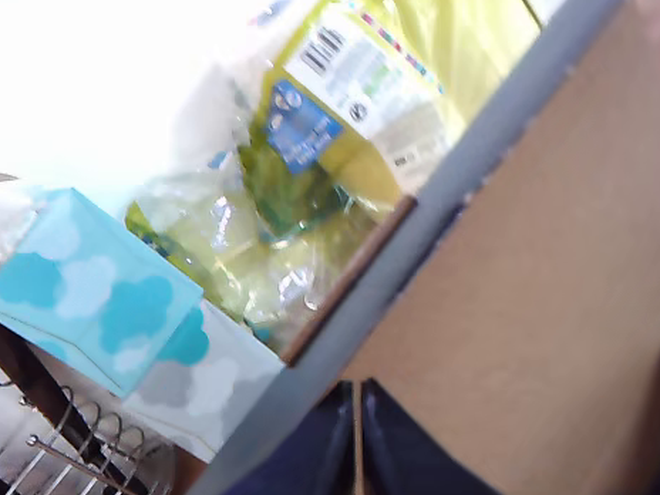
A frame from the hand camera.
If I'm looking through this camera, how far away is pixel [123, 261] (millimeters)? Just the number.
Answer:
449
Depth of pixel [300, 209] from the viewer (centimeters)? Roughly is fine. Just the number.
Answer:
52
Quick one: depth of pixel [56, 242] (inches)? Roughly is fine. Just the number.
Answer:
17
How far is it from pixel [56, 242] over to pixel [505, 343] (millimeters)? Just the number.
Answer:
333
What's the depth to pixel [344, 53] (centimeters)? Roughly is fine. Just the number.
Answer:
46
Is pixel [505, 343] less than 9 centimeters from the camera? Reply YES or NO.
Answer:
NO
